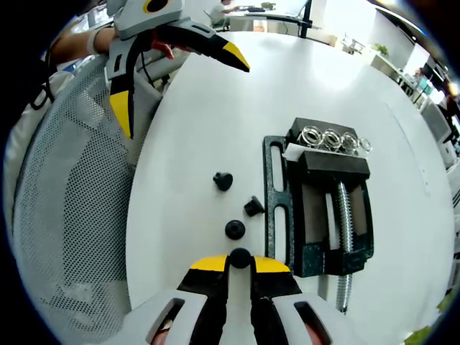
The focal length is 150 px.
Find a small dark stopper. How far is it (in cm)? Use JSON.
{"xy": [235, 229], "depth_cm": 13.5}
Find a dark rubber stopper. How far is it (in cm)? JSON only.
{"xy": [240, 256], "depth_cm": 11.9}
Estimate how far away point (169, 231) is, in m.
0.14
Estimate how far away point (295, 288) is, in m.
0.06
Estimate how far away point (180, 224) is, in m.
0.14
